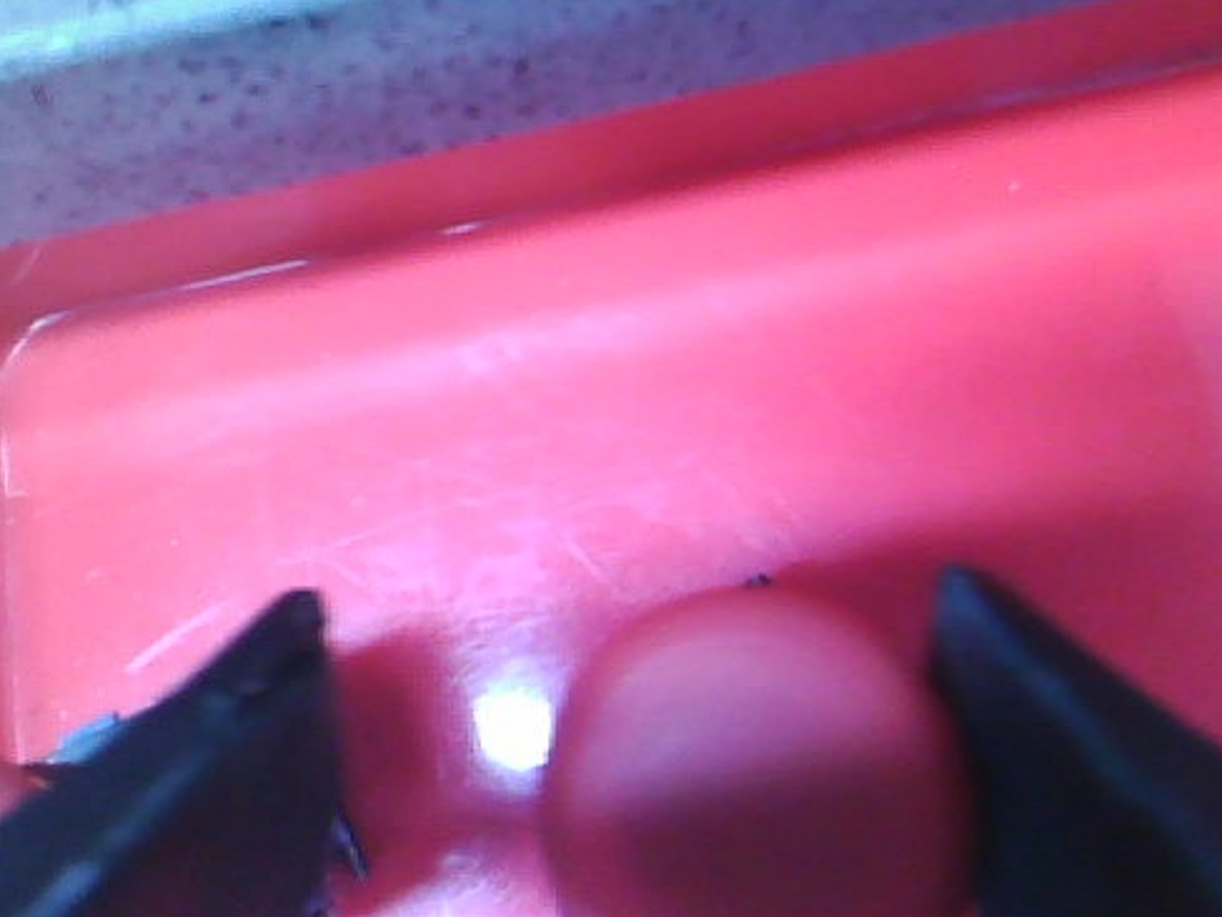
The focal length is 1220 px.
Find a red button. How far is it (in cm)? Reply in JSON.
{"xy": [757, 782], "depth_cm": 10.4}
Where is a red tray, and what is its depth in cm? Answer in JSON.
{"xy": [707, 367], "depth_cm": 19.0}
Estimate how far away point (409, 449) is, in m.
0.194
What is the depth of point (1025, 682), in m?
0.104
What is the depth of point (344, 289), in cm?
20.0
